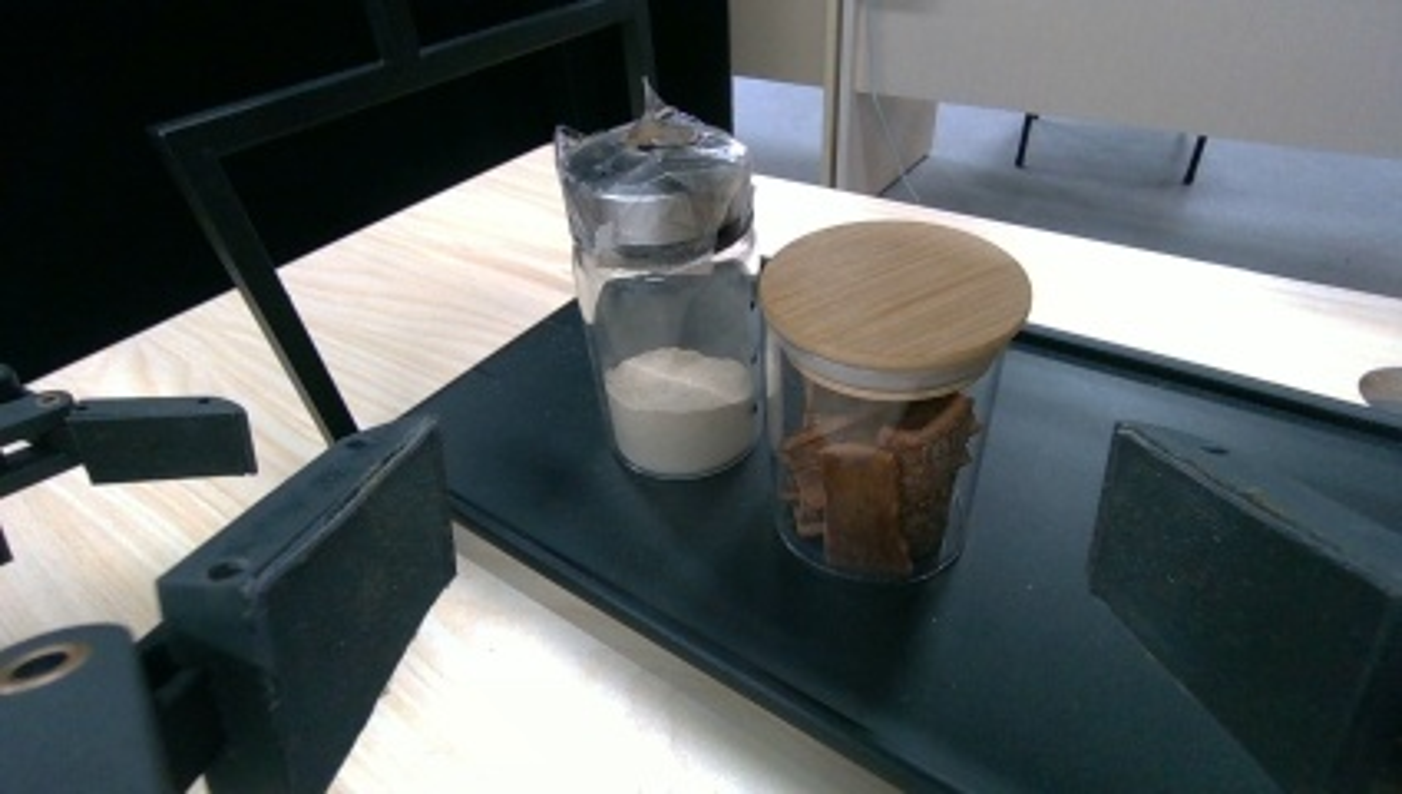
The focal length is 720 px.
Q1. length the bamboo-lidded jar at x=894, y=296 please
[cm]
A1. 10.4 cm

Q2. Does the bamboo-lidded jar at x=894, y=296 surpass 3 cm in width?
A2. yes

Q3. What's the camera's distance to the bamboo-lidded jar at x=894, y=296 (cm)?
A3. 17.8 cm

